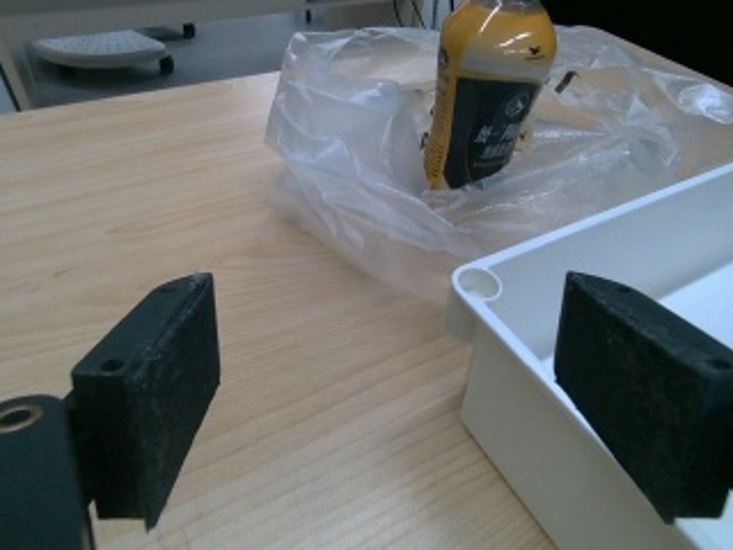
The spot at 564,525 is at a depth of 7.5 in.
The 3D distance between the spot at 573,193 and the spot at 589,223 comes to 0.6 in.
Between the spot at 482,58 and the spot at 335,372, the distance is 6.6 in.
